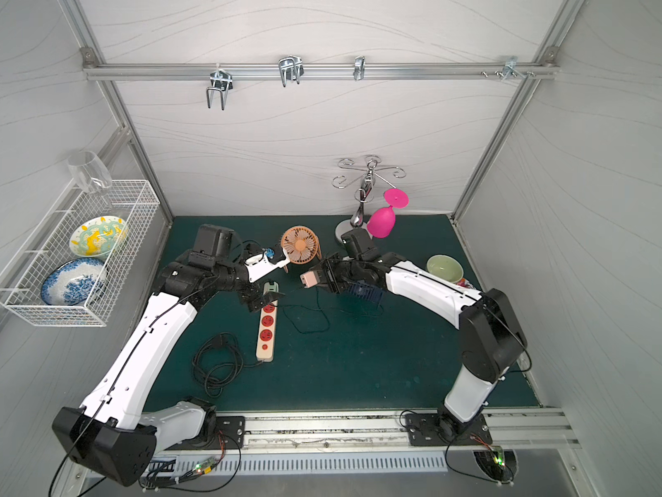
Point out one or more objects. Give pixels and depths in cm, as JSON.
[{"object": "clear glass cup", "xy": [84, 165], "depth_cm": 64.7}, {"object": "blue white patterned bowl", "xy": [75, 281], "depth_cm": 64.5}, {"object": "pink plastic wine glass", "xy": [381, 222], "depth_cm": 99.9}, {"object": "white wire basket", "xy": [76, 267], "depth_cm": 64.1}, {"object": "black power strip cord", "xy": [228, 363], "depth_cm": 84.0}, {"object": "yellow green patterned bowl", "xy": [99, 237], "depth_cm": 72.5}]
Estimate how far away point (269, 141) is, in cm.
100.4
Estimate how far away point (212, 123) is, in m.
0.971
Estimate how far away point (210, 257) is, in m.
0.539
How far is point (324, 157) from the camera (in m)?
1.058
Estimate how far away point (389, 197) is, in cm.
92.3
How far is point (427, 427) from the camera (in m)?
0.754
